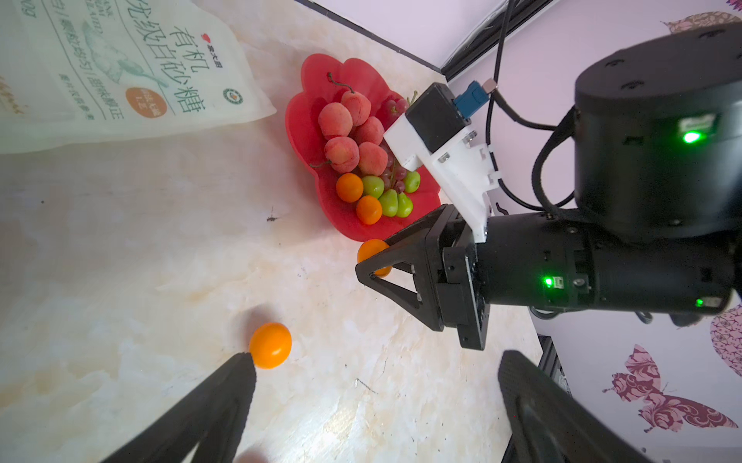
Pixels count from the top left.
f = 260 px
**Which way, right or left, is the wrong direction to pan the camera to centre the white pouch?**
right

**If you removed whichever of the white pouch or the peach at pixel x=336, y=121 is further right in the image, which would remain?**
the white pouch

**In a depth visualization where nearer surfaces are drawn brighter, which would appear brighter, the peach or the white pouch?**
the white pouch

